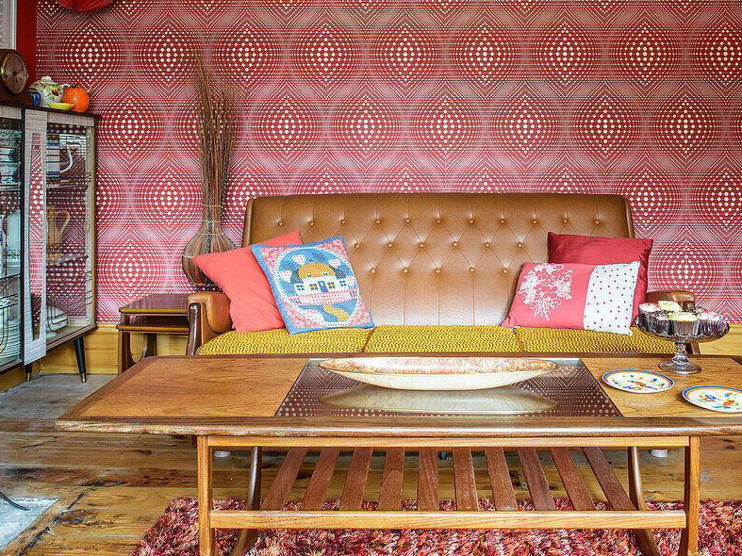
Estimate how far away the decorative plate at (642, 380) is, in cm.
158.3
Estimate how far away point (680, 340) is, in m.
1.697
